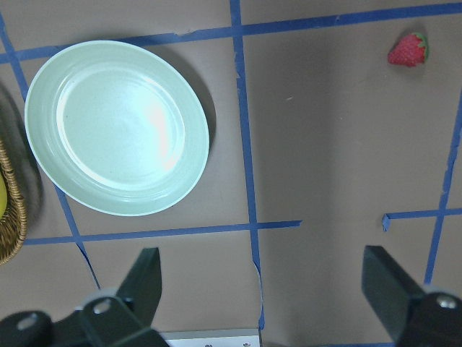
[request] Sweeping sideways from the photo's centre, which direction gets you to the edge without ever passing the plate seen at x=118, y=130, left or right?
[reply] Right.
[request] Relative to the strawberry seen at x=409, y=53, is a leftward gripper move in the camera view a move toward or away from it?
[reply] Away from.
